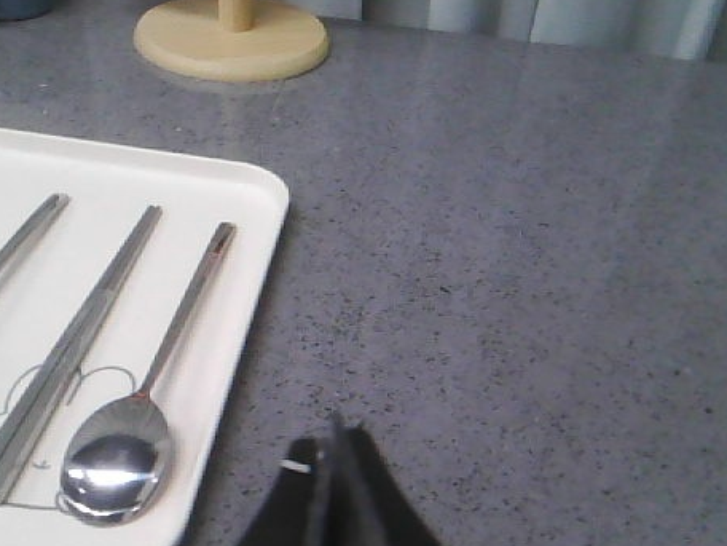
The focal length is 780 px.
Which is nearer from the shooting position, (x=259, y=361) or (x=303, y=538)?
(x=303, y=538)

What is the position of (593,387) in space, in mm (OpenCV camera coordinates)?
(100, 50, 349)

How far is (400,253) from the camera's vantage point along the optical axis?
0.413 m

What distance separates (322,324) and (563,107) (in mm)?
304

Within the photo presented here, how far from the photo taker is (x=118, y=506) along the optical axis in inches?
10.64

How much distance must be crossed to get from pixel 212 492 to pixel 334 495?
205mm

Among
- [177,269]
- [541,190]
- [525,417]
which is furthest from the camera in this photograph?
[541,190]

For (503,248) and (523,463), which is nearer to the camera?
(523,463)

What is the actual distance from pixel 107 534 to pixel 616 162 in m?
0.390

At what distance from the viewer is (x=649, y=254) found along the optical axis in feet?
1.428

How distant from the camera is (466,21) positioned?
67.2 cm

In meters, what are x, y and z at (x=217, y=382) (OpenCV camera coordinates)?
(-0.061, 0.045, 0.322)

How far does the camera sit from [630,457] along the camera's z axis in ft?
1.047

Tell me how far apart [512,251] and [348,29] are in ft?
1.033

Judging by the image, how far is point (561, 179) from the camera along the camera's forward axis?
0.492 m

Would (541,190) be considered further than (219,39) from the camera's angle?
No

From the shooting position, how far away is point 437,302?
1.258ft

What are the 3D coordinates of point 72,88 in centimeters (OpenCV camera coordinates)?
(-19.7, -12.4, 52.4)

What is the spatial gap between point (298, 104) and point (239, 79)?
0.052 meters

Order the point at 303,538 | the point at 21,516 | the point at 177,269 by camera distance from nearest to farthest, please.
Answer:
the point at 303,538 < the point at 21,516 < the point at 177,269

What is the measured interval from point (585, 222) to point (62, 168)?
299 millimetres

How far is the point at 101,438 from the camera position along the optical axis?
0.283 metres

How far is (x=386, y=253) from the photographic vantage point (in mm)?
412
